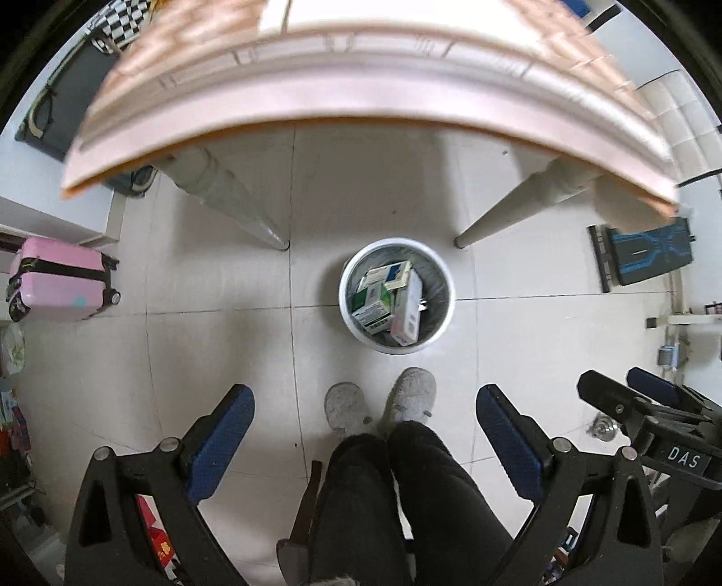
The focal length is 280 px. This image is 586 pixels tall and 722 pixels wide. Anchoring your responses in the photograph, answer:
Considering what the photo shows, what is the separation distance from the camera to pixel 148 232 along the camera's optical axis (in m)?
0.795

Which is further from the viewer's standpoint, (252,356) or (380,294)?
(252,356)

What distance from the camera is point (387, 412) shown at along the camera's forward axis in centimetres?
81.3

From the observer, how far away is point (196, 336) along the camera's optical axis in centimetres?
79.2

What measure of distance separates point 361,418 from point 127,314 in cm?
95.4

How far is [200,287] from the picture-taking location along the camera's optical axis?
2.617ft

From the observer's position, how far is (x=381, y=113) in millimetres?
150

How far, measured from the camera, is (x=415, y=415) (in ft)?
2.416

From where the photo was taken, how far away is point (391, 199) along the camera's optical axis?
83.4cm

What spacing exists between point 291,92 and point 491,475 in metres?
1.180

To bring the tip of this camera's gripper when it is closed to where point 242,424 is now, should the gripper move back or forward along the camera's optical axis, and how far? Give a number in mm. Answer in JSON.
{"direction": "back", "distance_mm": 36}

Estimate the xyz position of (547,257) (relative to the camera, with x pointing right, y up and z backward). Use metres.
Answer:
(0.696, 0.185, -0.851)

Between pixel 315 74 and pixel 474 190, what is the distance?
86.5 centimetres

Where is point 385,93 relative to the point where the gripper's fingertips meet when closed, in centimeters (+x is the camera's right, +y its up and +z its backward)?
(1.6, 17.3, -0.7)

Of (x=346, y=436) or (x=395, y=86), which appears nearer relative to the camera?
(x=395, y=86)

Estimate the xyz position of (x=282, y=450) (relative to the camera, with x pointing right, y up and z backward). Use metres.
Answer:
(-0.260, -0.472, -0.792)

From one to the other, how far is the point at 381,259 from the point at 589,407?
1129 millimetres

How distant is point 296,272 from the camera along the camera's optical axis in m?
0.815

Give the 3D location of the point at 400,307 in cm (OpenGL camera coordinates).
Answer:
(8.4, 0.0, -59.4)

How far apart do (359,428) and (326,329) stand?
0.308 m

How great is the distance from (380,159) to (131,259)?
1016 millimetres

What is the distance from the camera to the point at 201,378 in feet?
2.583

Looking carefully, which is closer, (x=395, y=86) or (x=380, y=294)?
(x=395, y=86)

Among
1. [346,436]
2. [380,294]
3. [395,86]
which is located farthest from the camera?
[346,436]

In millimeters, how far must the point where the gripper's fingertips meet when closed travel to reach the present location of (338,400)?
691

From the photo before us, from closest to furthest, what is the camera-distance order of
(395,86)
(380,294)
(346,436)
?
(395,86) → (380,294) → (346,436)

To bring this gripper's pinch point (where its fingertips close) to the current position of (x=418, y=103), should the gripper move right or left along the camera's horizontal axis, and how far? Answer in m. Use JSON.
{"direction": "right", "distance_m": 0.038}
